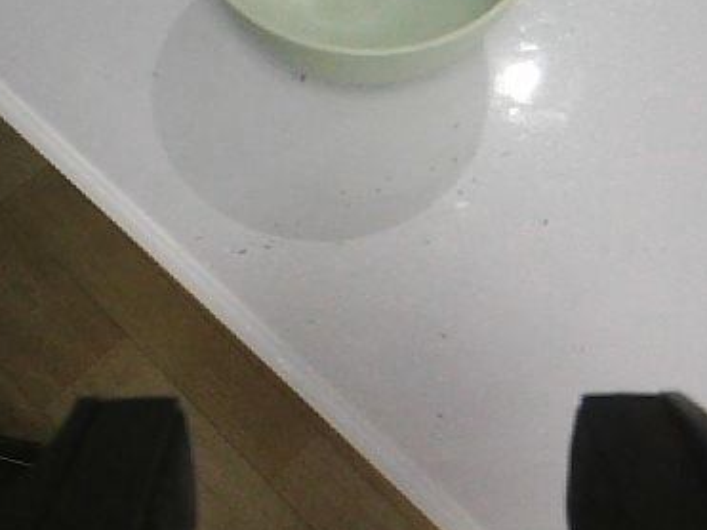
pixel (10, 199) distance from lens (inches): 46.7
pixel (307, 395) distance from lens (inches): 13.1
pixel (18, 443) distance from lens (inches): 41.9
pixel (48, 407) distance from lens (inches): 43.2
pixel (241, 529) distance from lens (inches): 41.8
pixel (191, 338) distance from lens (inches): 44.5
